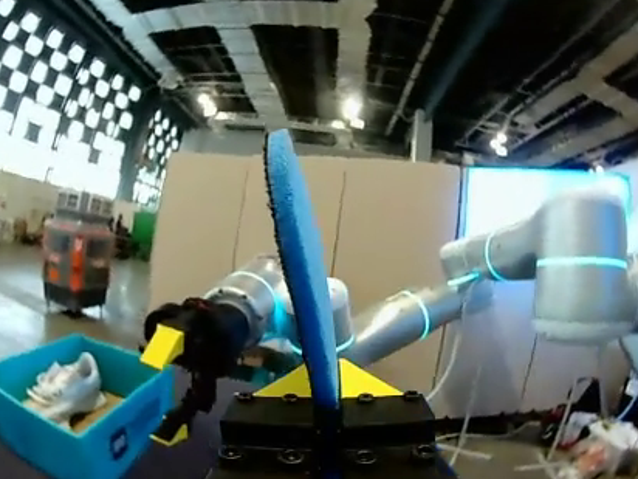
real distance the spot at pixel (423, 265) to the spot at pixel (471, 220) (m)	0.45
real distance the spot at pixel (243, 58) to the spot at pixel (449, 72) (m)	3.80
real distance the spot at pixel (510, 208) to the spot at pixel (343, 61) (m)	4.65
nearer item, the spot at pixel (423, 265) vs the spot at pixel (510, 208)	spot at pixel (510, 208)
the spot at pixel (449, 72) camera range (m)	4.74
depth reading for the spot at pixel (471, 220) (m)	1.77
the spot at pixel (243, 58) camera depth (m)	5.48
